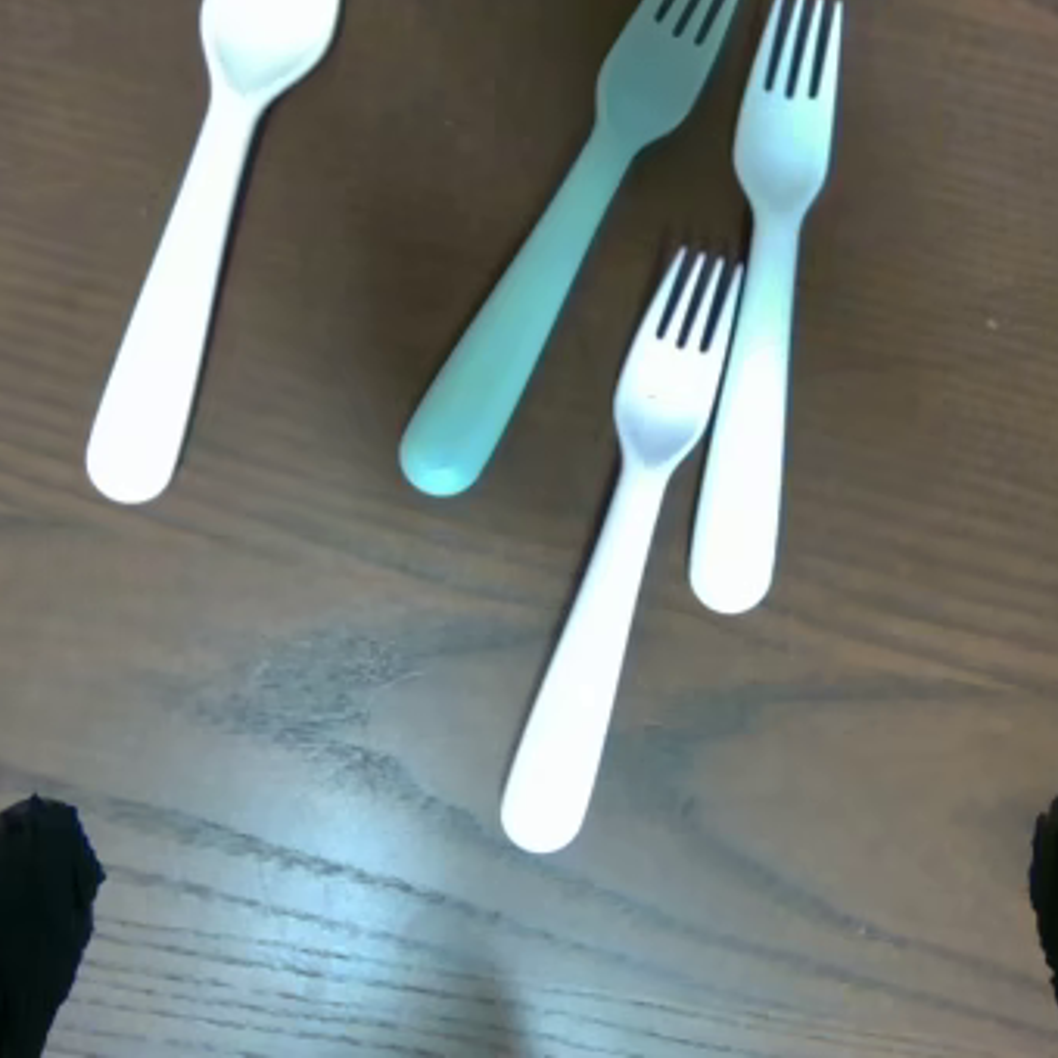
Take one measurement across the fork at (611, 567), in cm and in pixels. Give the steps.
Physical span ≈ 16.4 cm
Edges: (523, 848), (709, 258)
Span in pixels = √((709 − 523)² + (848 − 258)²) = 619 px
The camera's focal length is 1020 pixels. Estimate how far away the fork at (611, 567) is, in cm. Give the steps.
Depth = focal length × physical span / span in pixels = 1020 × 16.4 / 619 = 27.0 cm
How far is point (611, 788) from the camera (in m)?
0.270
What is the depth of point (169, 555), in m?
0.262
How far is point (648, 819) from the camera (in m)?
0.271
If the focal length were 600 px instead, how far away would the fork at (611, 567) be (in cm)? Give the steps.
Depth = focal length × physical span / span in pixels = 600 × 16.4 / 619 = 15.9 cm
